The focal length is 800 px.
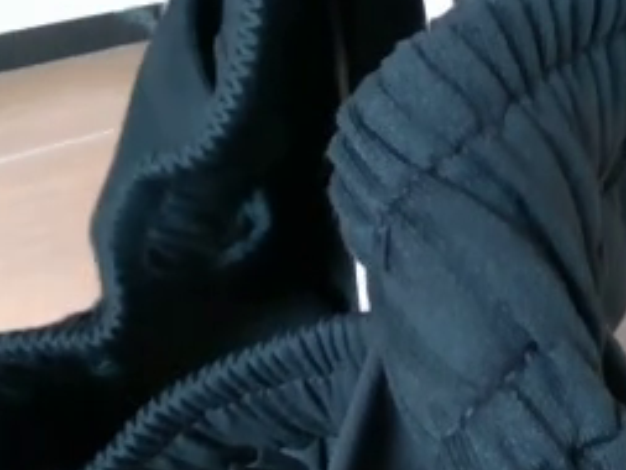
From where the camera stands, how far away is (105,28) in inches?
76.23

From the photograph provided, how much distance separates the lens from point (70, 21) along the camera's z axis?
1886 millimetres

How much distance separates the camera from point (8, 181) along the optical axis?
5.607 feet

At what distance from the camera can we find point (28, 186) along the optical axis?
1.711 m

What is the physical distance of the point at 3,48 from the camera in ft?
6.125

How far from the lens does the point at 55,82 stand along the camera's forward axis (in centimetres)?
194.9
